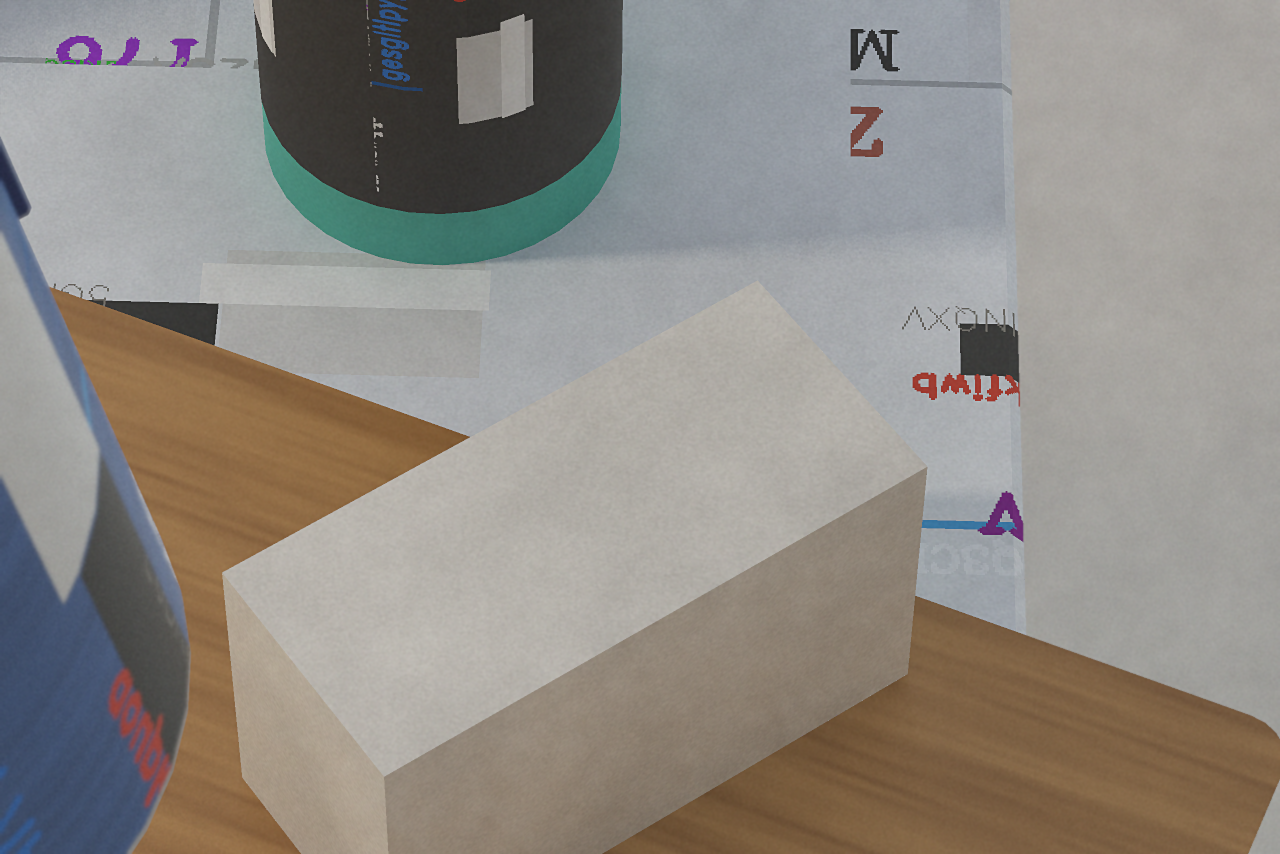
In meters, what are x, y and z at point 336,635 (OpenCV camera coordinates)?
(-0.049, 0.033, 0.789)

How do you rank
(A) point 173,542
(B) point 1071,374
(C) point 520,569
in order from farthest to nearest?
1. (B) point 1071,374
2. (A) point 173,542
3. (C) point 520,569

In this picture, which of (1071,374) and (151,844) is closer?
(151,844)

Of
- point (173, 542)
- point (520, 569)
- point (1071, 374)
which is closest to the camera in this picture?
point (520, 569)

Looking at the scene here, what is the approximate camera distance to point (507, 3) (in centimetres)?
86.0

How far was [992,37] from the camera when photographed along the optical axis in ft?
3.114

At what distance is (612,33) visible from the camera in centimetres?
89.6

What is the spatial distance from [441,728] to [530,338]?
141 mm

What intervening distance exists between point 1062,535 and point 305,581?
1.082m

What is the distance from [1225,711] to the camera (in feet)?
2.805

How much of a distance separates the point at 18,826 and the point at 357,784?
1.148ft

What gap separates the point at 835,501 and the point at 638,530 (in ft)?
0.108

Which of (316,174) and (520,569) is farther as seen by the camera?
(316,174)

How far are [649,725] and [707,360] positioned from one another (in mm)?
62

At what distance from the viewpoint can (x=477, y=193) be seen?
89.8 centimetres

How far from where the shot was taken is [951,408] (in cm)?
89.5

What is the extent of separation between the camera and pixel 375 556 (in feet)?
2.620

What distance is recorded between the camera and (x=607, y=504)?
80.5 cm

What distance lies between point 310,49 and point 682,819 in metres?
0.154

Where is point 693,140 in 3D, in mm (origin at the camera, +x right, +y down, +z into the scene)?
(10, -54, 933)

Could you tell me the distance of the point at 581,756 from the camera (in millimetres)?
808

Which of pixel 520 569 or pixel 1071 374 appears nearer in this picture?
pixel 520 569

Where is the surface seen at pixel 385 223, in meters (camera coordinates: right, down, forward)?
(-0.047, -0.037, 0.906)
